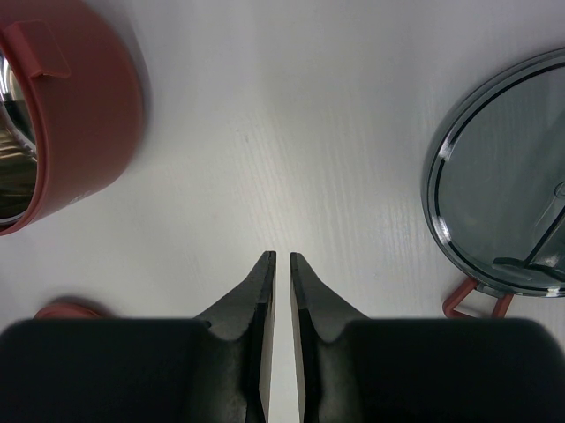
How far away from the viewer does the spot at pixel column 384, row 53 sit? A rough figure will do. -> Roughly 0.19 m.
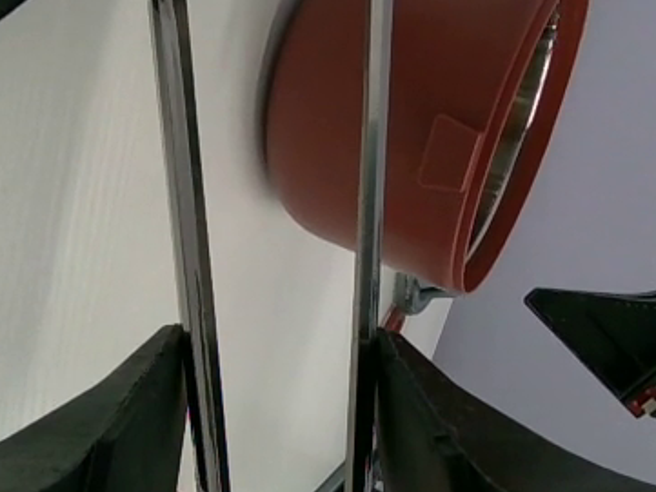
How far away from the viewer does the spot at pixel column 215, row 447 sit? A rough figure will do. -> Roughly 0.13 m.
